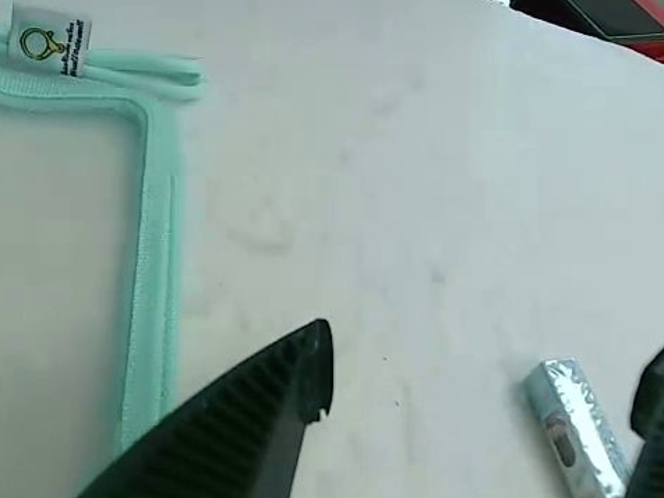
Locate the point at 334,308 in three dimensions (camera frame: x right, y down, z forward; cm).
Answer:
(0.1, 2.2, 23.5)

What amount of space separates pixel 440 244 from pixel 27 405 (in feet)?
0.528

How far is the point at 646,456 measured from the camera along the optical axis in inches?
3.65

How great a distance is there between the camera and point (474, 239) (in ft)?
0.891

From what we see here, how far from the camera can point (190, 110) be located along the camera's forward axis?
27.6cm

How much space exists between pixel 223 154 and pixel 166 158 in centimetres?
2.4

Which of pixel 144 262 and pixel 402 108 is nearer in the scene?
pixel 144 262

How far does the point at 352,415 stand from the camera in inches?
8.36

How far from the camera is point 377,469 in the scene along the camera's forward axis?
0.203 meters

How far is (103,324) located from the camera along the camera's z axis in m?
0.211

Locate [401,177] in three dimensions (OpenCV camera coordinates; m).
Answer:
(0.031, -0.032, 0.282)

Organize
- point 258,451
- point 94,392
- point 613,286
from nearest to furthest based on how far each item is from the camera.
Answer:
1. point 258,451
2. point 94,392
3. point 613,286

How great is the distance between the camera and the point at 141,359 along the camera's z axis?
0.671 feet

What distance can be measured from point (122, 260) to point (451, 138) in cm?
16.5

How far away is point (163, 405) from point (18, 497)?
0.143 ft

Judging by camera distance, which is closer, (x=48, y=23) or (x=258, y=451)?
(x=258, y=451)

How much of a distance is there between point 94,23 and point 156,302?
0.152 metres

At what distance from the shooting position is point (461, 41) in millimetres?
359

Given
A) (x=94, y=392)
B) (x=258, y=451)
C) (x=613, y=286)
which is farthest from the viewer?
(x=613, y=286)

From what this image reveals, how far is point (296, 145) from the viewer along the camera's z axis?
0.916 ft

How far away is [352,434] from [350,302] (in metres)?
0.051

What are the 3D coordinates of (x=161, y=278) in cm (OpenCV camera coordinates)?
(-5.9, 1.0, 22.3)

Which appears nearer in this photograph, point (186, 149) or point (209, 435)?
point (209, 435)
